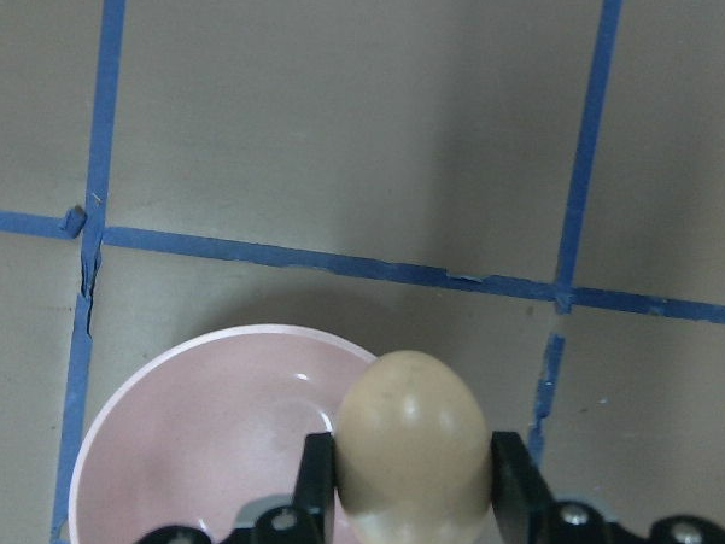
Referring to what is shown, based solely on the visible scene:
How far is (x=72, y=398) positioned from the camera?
0.970 feet

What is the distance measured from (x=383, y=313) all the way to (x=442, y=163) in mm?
86

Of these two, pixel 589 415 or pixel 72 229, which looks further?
pixel 589 415

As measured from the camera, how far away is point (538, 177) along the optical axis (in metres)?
0.297

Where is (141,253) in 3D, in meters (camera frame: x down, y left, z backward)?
(-0.009, 0.115, -0.291)

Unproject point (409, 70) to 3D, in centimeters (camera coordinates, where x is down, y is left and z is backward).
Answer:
(-10.5, -2.4, -28.9)

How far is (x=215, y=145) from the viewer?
0.288 meters

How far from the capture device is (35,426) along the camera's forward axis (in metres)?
0.296

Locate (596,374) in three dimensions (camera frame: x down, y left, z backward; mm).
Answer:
(57, -130, -309)

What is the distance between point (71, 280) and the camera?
0.290m

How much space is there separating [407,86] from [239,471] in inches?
8.55

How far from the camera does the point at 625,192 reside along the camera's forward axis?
300 mm

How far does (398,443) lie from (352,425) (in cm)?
1.5

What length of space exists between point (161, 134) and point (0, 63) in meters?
0.087

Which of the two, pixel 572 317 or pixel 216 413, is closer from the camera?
pixel 216 413

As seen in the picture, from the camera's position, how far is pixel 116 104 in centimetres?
28.3

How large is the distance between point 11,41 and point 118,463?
215mm

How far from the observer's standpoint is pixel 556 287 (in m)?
0.303

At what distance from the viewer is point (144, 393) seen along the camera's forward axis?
258 millimetres

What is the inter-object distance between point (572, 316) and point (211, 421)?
0.199 m
